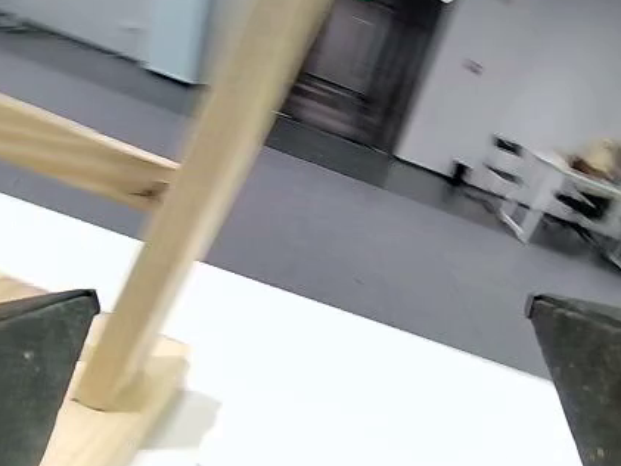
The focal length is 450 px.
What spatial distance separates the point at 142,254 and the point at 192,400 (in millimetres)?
108

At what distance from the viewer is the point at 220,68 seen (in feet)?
0.60

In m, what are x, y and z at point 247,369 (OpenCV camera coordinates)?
(-0.045, 0.096, 0.307)

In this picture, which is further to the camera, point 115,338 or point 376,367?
point 376,367

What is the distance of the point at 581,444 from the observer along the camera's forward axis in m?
0.07

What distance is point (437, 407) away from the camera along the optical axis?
13.24 inches

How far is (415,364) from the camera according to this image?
0.38m

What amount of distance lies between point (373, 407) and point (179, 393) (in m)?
0.14

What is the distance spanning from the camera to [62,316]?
3.30 inches

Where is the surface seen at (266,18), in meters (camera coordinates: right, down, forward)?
(-0.016, -0.079, 0.174)

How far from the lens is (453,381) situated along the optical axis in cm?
37.6

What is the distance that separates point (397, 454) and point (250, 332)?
142mm

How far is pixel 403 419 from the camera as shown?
311 millimetres

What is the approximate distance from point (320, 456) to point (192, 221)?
0.16 m

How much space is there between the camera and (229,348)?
0.32 metres

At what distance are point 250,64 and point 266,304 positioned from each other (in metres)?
0.25

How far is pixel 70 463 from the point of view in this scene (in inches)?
8.00

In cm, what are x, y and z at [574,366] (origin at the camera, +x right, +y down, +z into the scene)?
(4.7, 2.4, 7.8)

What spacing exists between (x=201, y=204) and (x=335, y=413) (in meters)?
0.18
